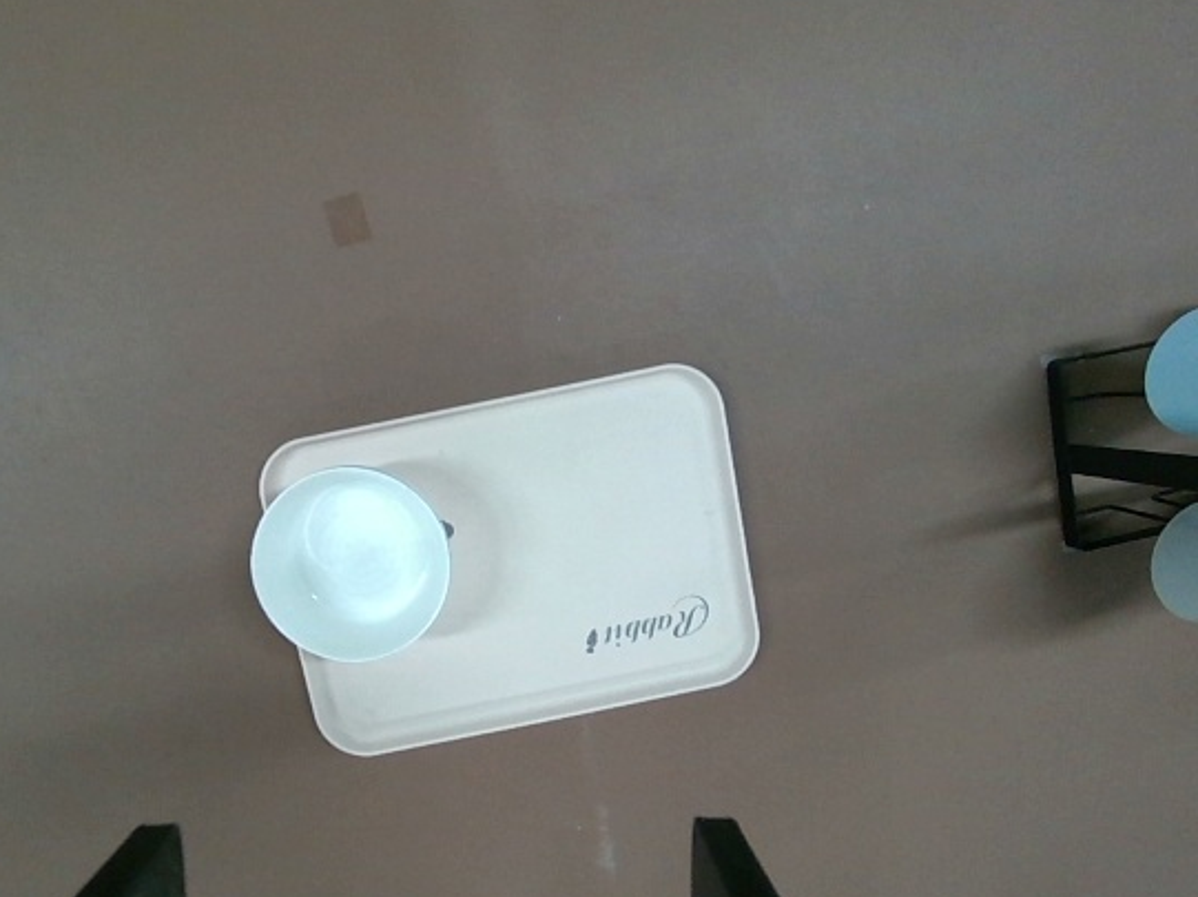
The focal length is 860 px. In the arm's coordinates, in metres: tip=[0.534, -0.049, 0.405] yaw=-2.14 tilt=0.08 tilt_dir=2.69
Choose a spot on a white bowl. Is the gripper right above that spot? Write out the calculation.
White bowl: at (348, 559)
Going straight down, the gripper lands at: (474, 500)
Offset right in the picture ~ -0.082 m
Offset up in the picture ~ -0.033 m
Picture right, in the arm's axes = (cos(yaw), sin(yaw)) = (cos(-2.14), sin(-2.14)) = (-0.539, -0.842)
Picture up, in the arm's axes = (-sin(yaw), cos(yaw)) = (0.842, -0.539)
Move = offset right * picture right + offset up * picture up = -0.082 * (-0.539, -0.842) + (-0.033) * (0.842, -0.539) = (0.016, 0.087) m
Goal = tip + move = (0.534, -0.049) + (0.016, 0.087) = (0.550, 0.038) m
Distance to move = sqrt(0.016**2 + 0.087**2) = 0.088 m
Lined up (within 0.02 m)? 0.088 >= 0.02, so no
